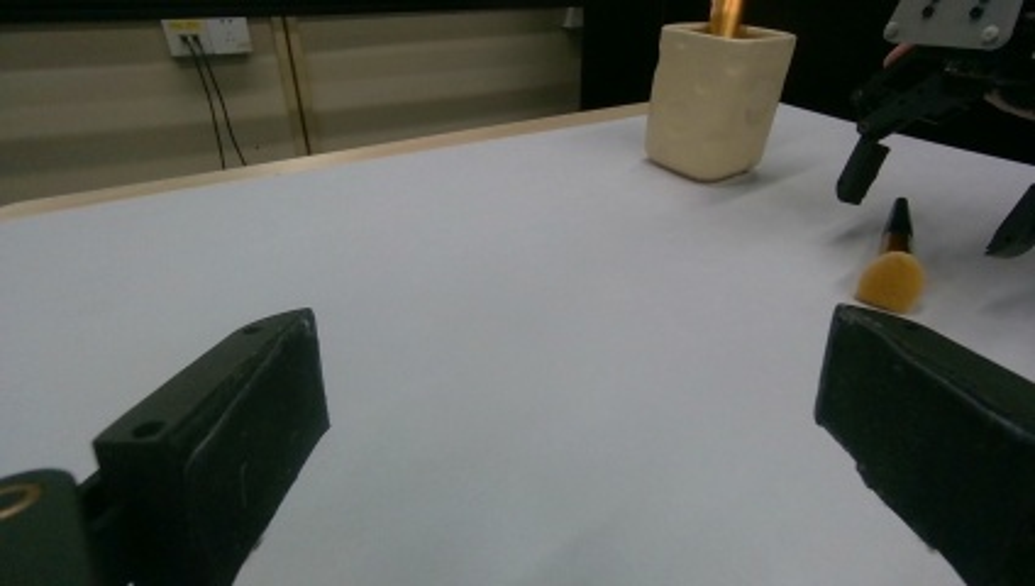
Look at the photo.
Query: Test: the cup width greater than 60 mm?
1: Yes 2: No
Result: 1
